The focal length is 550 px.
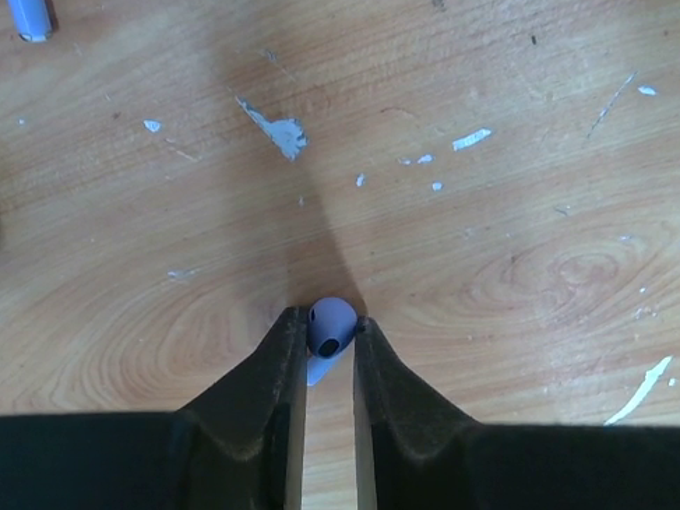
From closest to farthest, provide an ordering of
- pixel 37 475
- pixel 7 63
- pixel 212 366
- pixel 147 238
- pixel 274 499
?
pixel 37 475, pixel 274 499, pixel 7 63, pixel 147 238, pixel 212 366

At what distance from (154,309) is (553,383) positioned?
12.0 centimetres

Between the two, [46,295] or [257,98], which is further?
[46,295]

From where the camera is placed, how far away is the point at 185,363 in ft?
0.522

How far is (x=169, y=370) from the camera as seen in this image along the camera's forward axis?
16.1 cm

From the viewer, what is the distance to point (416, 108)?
0.387ft

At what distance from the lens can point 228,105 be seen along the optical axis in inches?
4.59

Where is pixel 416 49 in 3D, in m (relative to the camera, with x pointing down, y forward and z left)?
(-0.042, 0.111, -0.016)

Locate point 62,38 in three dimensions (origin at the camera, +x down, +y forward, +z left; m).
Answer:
(-0.043, 0.108, 0.056)

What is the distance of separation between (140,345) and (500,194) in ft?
0.349

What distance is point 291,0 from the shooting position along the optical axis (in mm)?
105

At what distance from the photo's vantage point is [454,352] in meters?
0.159

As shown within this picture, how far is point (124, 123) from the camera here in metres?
0.118

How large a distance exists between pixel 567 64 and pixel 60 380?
0.160m

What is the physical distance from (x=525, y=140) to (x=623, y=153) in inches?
0.92

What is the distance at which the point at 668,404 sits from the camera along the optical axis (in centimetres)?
17.5

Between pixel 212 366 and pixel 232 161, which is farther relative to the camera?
pixel 212 366

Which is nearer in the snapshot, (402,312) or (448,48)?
(448,48)

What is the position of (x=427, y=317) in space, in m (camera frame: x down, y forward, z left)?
(0.017, 0.151, -0.024)

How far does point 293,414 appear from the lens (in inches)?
3.90

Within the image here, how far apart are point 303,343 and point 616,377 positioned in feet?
0.343

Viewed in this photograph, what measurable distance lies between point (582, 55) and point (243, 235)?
0.085 m

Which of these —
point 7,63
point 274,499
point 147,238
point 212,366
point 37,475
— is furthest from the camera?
point 212,366
